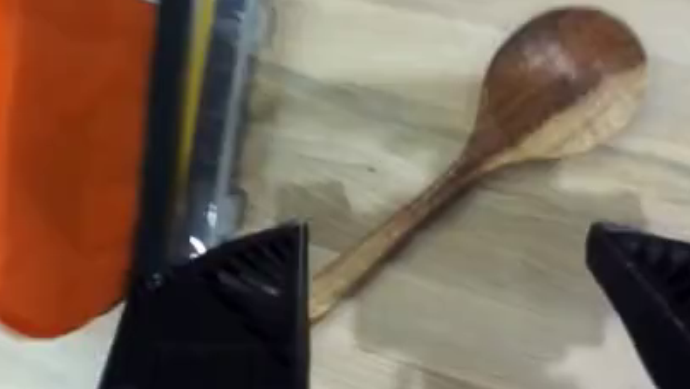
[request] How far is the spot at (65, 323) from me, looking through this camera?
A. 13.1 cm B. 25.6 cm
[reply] B
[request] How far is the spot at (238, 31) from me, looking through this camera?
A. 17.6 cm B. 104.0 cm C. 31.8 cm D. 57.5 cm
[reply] C
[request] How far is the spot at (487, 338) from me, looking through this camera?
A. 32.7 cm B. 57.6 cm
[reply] A
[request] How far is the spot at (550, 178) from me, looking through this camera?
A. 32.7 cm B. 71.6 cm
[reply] A
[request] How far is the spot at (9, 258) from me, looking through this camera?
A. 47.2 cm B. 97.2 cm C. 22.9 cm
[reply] C
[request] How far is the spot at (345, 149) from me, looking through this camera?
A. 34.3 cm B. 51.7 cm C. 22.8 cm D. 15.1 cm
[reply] A
